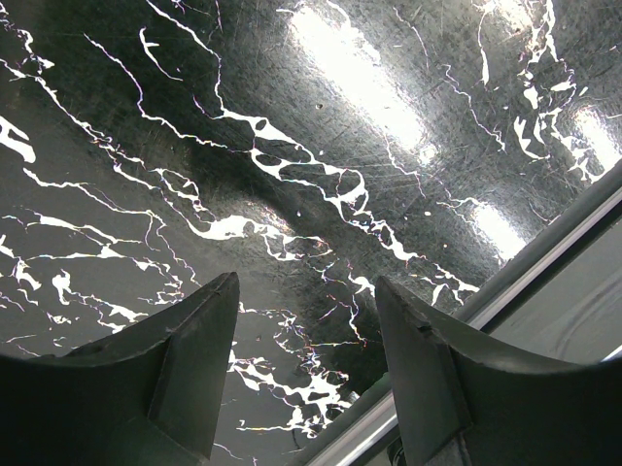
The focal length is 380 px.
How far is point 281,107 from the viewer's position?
205mm

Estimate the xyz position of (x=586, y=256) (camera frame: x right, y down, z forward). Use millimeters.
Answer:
(212, 16, 290)

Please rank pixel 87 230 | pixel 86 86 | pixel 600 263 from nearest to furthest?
pixel 86 86 < pixel 87 230 < pixel 600 263

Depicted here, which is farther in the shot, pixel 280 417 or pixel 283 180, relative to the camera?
pixel 280 417

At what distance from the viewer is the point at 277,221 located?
0.232 meters

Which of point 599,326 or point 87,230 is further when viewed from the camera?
point 599,326

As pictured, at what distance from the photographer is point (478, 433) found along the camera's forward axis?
2.51 inches

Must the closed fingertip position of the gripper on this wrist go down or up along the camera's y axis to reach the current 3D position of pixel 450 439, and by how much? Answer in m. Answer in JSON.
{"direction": "down", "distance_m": 0.021}

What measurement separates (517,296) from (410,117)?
0.574 feet

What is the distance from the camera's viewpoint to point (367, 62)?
0.204 m

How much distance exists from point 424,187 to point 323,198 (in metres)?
0.066

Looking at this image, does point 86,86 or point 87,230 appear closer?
point 86,86

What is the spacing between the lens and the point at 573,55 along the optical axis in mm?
223

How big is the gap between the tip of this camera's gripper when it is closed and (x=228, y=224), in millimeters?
95

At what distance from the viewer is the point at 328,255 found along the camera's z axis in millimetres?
248

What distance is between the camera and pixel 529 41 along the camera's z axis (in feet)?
0.705

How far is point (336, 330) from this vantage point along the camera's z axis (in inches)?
10.85

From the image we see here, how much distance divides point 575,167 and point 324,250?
18.2 cm

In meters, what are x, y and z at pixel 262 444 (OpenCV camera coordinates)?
(-0.041, 0.171, 0.310)

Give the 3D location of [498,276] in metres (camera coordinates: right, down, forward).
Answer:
(0.140, 0.030, 0.284)

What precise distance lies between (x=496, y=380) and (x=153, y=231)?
0.670 feet

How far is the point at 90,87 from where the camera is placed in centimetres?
18.5

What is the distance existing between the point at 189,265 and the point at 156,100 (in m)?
0.096

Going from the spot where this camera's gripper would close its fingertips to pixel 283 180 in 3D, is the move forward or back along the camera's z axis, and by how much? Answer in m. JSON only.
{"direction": "forward", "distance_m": 0.073}

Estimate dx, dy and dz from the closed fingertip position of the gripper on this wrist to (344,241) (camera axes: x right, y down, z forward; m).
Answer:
(0.023, -0.016, 0.097)

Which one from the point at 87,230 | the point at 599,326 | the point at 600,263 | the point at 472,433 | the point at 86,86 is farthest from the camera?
the point at 599,326
